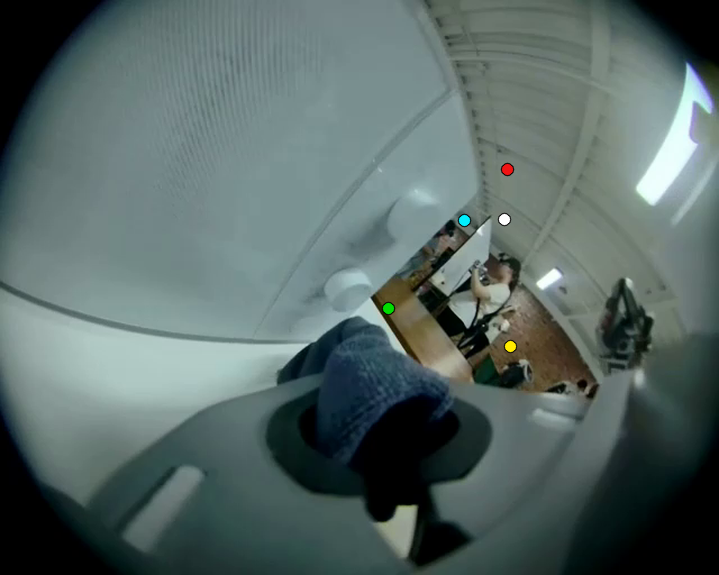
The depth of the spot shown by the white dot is 274 centimeters.
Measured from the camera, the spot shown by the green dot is 55 centimeters away.
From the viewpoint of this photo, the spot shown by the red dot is 173 centimeters away.
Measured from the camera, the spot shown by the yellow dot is 302 centimeters away.
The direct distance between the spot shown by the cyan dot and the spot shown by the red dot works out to 263 centimeters.
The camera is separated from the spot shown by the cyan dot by 425 centimeters.
